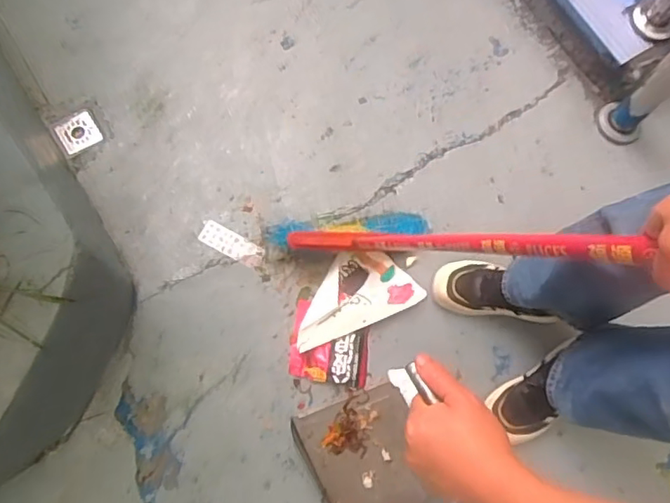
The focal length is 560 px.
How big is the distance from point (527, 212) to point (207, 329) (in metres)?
0.719

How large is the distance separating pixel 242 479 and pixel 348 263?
0.460 metres

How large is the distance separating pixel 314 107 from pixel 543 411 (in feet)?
2.591

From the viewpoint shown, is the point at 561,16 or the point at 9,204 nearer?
the point at 9,204

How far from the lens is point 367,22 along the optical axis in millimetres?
1331

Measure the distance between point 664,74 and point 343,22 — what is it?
2.265 ft

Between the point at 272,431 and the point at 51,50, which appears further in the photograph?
the point at 51,50

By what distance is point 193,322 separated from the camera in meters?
1.131

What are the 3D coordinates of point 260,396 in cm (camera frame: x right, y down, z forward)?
(-14.3, 28.0, 108.1)

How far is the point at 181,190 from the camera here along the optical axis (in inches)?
46.96

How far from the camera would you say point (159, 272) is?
45.18 inches

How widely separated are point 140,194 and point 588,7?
3.492ft

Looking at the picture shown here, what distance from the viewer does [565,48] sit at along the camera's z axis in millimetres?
1314

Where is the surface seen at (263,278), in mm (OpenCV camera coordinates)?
(-147, 56, 1154)

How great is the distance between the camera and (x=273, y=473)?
1.048 metres

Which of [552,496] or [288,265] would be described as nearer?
[552,496]

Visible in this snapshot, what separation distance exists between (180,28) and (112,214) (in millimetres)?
482

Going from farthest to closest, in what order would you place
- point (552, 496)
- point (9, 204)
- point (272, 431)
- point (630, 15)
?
1. point (630, 15)
2. point (272, 431)
3. point (9, 204)
4. point (552, 496)

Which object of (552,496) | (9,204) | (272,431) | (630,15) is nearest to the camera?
(552,496)

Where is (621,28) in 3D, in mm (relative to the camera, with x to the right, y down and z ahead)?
(624, -485, 1220)

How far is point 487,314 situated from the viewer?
1.106 m

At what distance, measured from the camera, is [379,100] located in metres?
1.275

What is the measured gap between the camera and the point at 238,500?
1.032m
